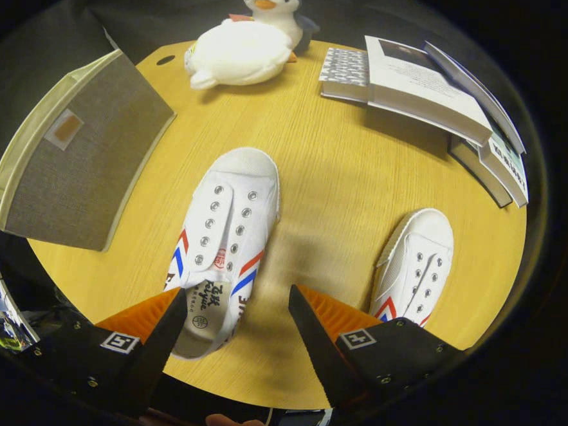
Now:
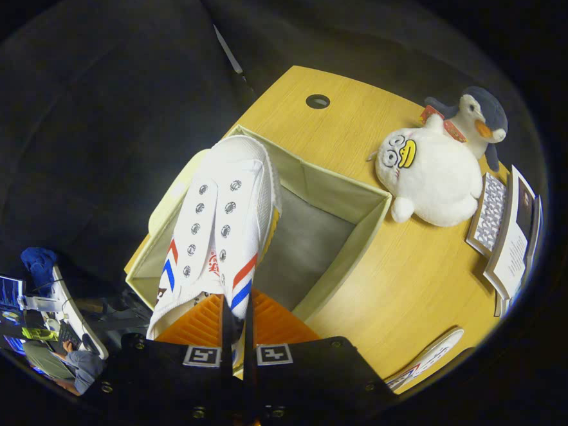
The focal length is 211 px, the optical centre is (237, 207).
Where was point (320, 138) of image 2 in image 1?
[159, 78]
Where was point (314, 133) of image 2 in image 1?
[155, 77]
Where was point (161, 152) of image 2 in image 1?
hidden
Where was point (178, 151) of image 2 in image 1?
hidden
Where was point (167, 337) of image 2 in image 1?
on the gripper
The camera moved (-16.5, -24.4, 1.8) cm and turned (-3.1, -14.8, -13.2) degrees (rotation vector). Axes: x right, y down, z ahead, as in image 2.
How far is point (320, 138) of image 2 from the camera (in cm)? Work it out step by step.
Same point in image 1: (159, 78)
Lens distortion: too large to triangulate
Depth by eye: about 38.2 cm
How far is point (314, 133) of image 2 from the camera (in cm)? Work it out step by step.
Same point in image 1: (155, 77)
Lens distortion: too large to triangulate
Depth by eye: about 39.0 cm
